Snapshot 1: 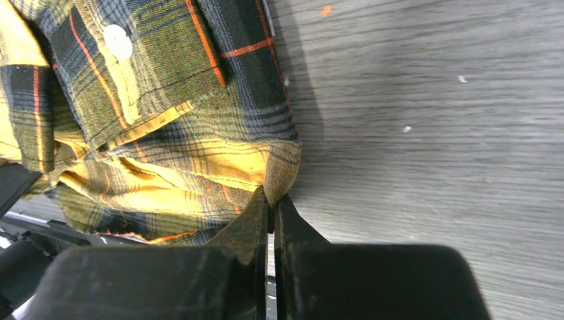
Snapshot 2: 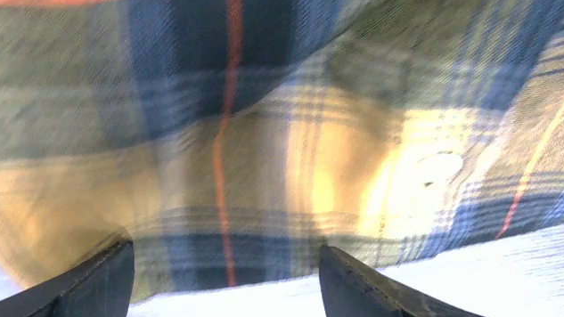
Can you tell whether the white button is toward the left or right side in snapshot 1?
left

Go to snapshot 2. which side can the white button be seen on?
right

